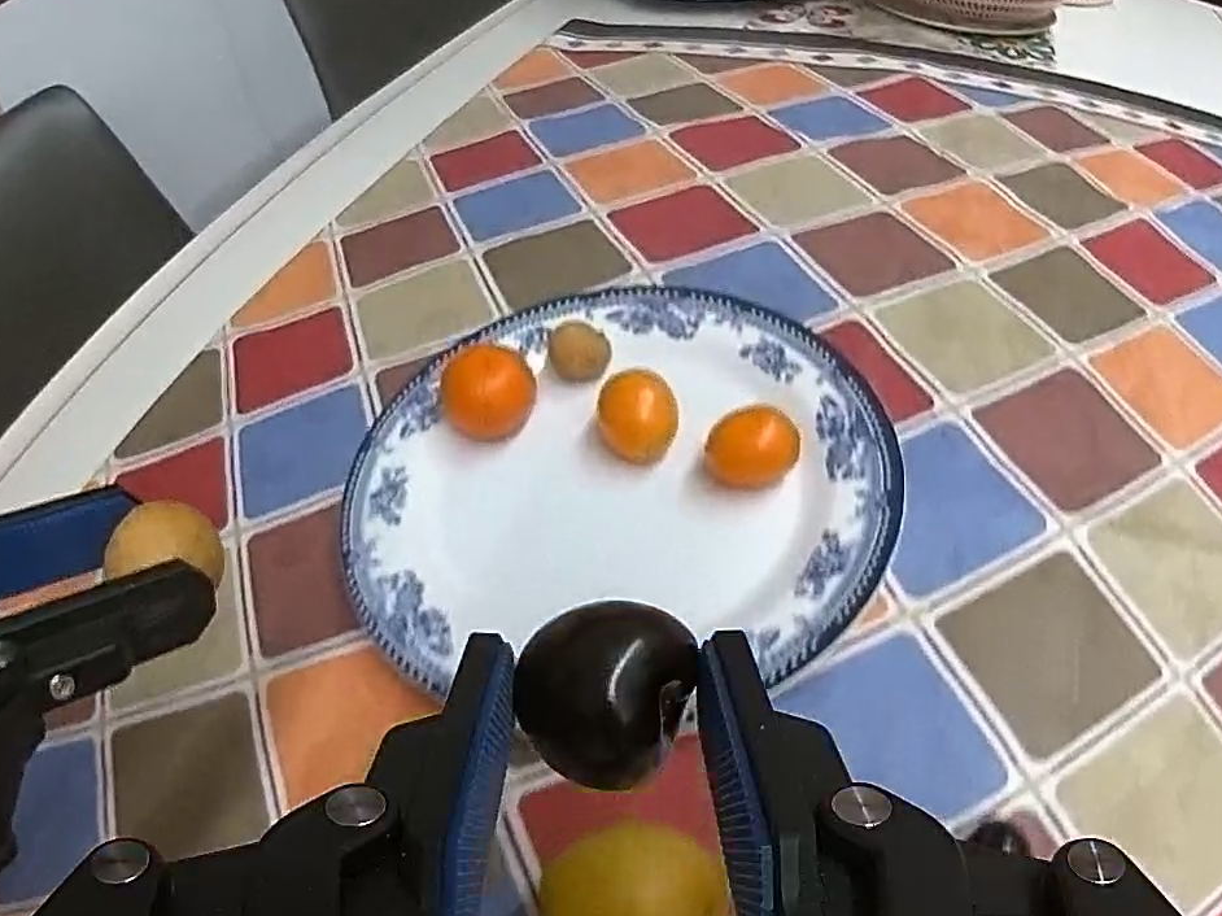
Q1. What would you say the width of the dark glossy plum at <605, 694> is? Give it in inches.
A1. About 1.1 inches

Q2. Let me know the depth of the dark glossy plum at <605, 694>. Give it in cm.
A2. About 11.1 centimeters

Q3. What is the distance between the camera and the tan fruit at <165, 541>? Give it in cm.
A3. About 14.4 centimeters

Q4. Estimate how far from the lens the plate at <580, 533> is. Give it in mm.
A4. About 298 millimeters

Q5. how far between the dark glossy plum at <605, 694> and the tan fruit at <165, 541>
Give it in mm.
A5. About 96 millimeters

